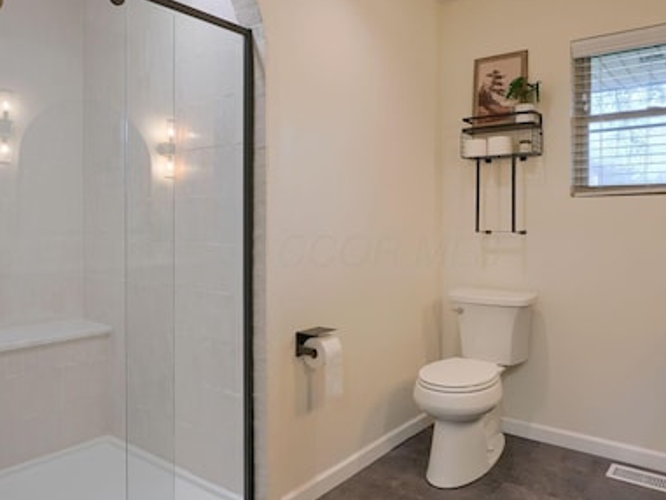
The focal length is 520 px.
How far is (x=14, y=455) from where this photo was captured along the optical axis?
8.66 ft

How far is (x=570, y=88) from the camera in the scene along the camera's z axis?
262 cm

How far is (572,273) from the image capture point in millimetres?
2644

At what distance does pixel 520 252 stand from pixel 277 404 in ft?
5.12

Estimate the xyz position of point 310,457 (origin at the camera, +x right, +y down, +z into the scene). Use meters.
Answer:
(-0.09, 0.90, 2.30)

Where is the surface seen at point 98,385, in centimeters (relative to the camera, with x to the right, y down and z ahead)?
(-119, 70, 285)

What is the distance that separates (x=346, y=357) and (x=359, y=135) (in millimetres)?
1077

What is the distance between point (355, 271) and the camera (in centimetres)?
256

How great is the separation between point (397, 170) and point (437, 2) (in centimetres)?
112

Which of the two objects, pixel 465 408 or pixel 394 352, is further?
pixel 394 352

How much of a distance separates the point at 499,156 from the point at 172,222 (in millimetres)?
1708

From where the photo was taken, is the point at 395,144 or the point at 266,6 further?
the point at 395,144

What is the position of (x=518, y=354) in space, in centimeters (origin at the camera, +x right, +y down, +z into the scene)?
(98, 55, 268)

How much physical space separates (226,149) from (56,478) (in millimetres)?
1740

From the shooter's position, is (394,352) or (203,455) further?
(394,352)

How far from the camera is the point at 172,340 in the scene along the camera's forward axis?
2.49m

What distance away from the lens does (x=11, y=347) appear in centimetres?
263

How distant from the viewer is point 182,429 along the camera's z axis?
2.44 metres

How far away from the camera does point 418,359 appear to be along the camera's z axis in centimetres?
301

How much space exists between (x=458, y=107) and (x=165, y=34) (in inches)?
64.8

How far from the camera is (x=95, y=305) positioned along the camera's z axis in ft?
9.27
